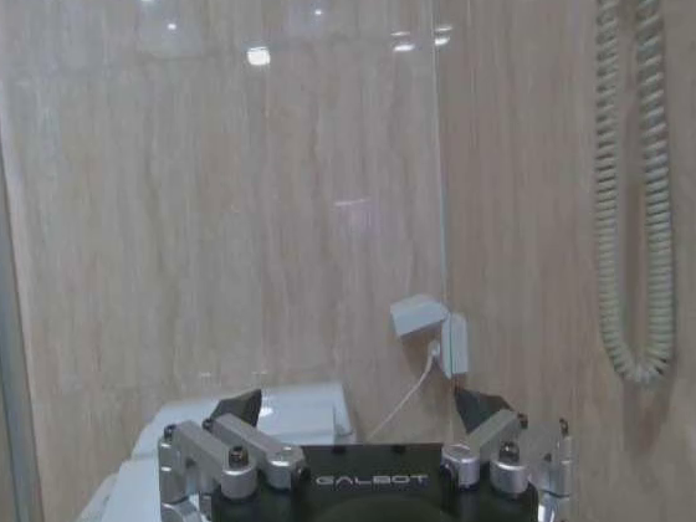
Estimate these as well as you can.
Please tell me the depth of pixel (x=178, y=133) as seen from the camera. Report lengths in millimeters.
Roughly 858 mm from the viewpoint.
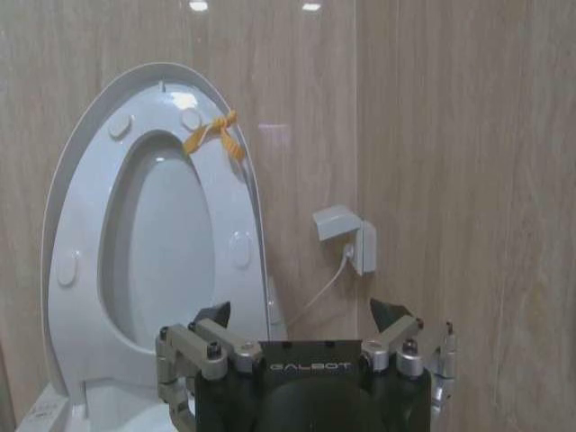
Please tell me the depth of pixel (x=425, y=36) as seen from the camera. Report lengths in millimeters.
Roughly 493 mm from the viewpoint.
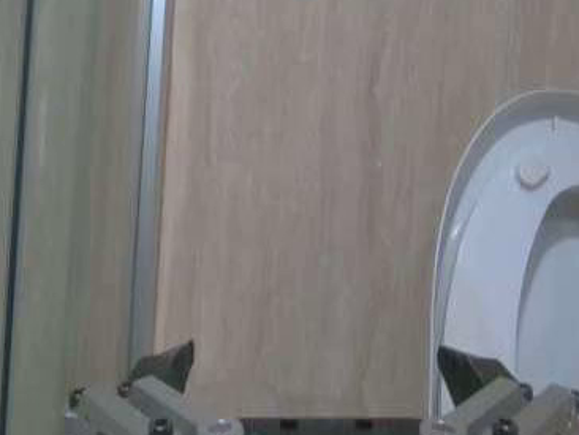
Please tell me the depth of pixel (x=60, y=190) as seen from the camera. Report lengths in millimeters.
Roughly 583 mm from the viewpoint.
